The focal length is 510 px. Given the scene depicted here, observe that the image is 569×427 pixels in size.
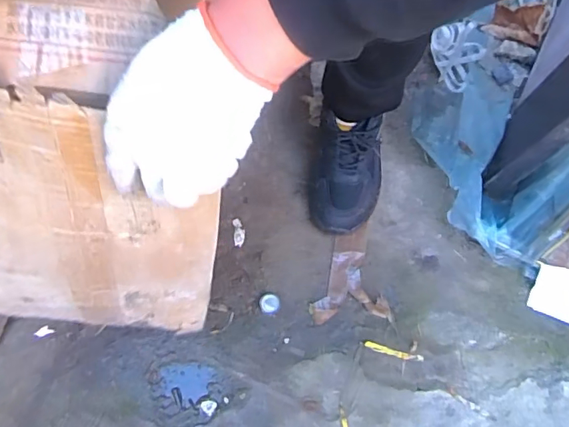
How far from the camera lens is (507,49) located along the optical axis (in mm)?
883

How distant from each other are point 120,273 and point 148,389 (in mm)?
275

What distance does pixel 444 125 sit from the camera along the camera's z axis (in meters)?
0.85

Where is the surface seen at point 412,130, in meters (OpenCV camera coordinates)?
(0.212, -0.138, 0.842)

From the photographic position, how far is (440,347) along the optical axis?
72.6 centimetres

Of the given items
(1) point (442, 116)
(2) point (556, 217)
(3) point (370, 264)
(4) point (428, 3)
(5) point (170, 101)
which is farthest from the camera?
(1) point (442, 116)

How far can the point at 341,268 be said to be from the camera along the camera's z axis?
75.5 cm

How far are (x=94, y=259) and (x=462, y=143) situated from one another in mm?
598

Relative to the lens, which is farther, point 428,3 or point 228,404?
point 228,404

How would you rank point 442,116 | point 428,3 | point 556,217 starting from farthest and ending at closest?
point 442,116, point 556,217, point 428,3

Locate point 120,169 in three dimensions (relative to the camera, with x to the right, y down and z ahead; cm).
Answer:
(-11.3, -3.0, 35.1)

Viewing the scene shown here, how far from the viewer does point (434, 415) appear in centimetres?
69.4

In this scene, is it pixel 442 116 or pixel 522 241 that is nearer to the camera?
pixel 522 241

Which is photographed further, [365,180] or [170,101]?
[365,180]

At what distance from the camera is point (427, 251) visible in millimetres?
767

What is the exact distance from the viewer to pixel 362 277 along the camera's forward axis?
2.485 feet

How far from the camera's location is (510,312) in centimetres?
74.1

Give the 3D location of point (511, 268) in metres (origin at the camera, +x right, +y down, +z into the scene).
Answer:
(0.339, 0.082, 0.760)

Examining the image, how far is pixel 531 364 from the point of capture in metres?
0.72

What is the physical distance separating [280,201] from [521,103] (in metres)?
0.43

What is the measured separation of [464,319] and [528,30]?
20.47 inches

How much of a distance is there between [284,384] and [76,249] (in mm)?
375

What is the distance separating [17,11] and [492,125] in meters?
0.70
